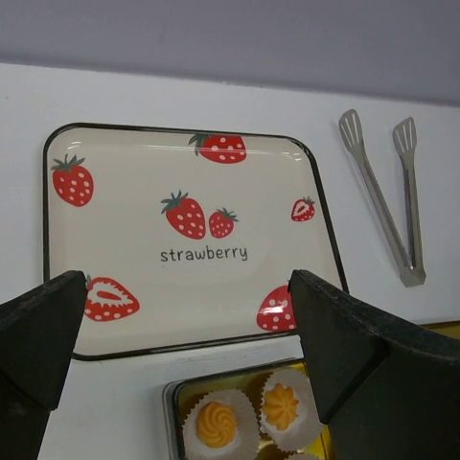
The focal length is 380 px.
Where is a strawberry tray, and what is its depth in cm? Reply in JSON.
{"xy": [187, 227], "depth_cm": 44.6}
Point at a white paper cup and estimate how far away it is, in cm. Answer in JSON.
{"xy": [305, 430], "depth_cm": 39.1}
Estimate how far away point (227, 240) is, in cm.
45.6
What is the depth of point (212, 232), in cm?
45.3
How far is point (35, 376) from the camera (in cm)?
10.5
